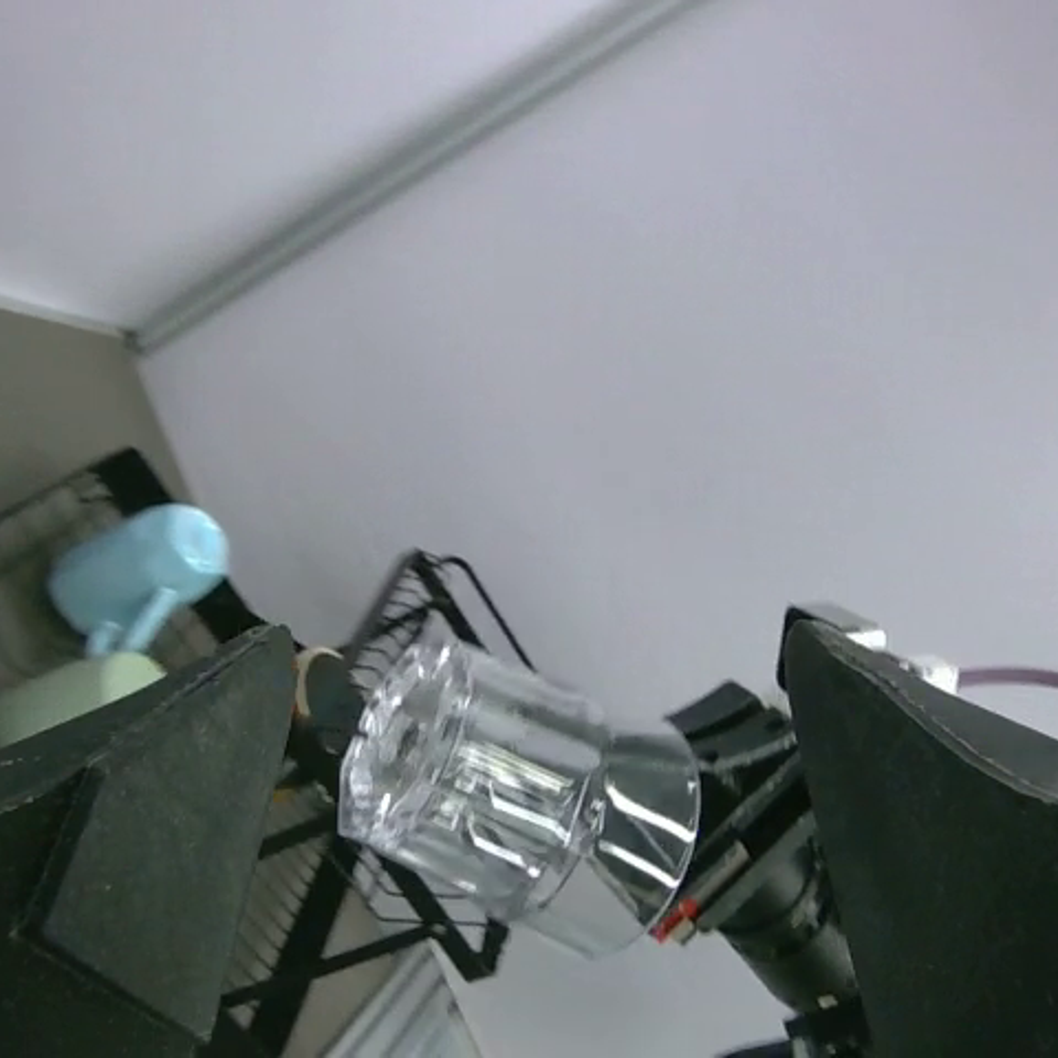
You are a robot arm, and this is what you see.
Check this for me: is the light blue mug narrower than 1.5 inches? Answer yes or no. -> No.
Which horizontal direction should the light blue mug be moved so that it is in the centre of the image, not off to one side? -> right
